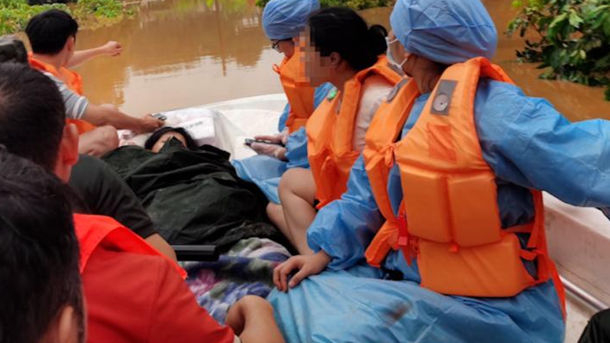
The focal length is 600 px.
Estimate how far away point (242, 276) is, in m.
1.975
